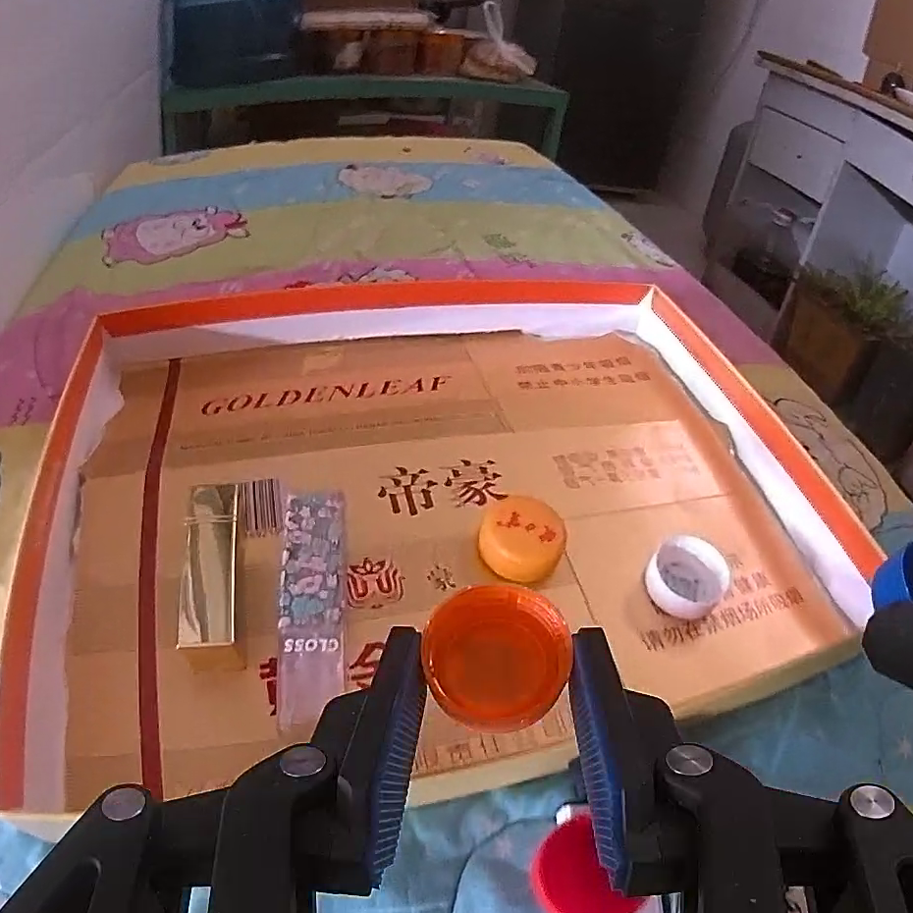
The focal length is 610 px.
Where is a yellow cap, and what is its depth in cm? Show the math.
Location: (520, 535)
Edge pixels: (478, 530), (564, 548)
Size in pixels = √((564 − 478)² + (548 − 530)²) = 88 px
Actual size ≈ 3.0 cm
Distance = focal length × actual size / size in pixels = 610 × 3.0 / 88 = 20.8 cm
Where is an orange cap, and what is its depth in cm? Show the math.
Location: (499, 646)
Edge pixels: (496, 585), (496, 731)
Size in pixels = 731 − 585 = 146 px
Actual size ≈ 3.0 cm
Distance = focal length × actual size / size in pixels = 610 × 3.0 / 146 = 12.5 cm
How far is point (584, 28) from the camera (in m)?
1.690
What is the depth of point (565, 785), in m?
0.159
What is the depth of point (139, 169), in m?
0.501
